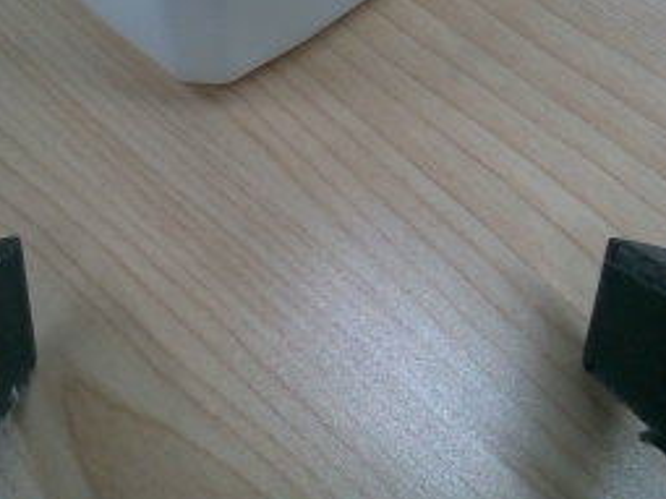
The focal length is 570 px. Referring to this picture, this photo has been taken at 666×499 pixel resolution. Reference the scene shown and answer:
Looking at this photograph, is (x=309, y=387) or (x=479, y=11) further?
(x=479, y=11)

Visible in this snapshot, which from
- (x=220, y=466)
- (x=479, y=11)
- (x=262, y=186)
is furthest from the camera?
(x=479, y=11)

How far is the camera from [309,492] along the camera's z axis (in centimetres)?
9.0

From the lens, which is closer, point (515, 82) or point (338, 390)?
point (338, 390)

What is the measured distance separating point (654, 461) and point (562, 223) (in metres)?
0.04

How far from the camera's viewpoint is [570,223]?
11.5 centimetres

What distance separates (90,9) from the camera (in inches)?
4.93

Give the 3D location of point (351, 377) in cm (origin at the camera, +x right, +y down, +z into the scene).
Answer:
(0.3, 2.1, 9.8)

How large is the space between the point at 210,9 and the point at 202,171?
0.03m

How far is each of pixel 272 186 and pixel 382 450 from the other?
0.169 ft

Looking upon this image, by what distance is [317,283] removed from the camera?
10.4 centimetres

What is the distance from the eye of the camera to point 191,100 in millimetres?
118

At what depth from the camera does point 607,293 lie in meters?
0.09

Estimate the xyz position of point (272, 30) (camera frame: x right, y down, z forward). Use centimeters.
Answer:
(-1.2, -4.3, 10.9)

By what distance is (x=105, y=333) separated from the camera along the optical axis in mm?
96

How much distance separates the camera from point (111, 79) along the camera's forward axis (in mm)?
117

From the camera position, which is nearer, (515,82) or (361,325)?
(361,325)

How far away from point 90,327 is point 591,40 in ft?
0.41

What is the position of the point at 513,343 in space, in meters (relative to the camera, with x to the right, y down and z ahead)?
(0.031, 0.016, 0.104)

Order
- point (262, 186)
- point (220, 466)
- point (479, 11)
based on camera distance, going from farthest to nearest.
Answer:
point (479, 11)
point (262, 186)
point (220, 466)

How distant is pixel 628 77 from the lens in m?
0.13

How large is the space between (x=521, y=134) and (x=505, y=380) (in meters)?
0.05

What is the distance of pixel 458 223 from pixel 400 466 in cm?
4.6
